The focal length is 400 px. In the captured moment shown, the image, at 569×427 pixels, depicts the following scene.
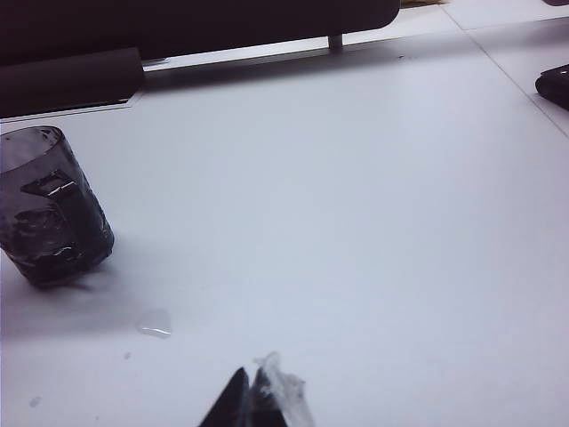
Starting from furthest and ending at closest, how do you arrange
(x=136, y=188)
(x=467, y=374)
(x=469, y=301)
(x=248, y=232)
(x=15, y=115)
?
1. (x=15, y=115)
2. (x=136, y=188)
3. (x=248, y=232)
4. (x=469, y=301)
5. (x=467, y=374)

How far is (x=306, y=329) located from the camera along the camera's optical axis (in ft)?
0.80

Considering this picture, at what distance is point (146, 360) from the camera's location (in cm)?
24.4

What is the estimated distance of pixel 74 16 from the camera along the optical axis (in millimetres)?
650

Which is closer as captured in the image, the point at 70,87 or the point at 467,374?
the point at 467,374

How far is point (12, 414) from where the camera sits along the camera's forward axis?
22.8 cm

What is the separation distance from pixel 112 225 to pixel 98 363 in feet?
0.47

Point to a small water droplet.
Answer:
(153,323)

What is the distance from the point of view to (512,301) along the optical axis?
0.24 meters

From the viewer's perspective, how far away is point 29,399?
0.23 m

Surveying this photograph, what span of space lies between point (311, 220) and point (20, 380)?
221 millimetres

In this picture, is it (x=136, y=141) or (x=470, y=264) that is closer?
(x=470, y=264)

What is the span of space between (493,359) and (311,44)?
24.23 inches

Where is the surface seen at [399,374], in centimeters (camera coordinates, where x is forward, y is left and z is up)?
(21.5, -5.8, -8.6)

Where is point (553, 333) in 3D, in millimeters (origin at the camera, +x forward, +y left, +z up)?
(221, -144, -66)

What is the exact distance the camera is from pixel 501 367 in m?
0.21

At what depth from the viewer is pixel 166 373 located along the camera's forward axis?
23.5 cm

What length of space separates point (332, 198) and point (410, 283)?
0.11 m
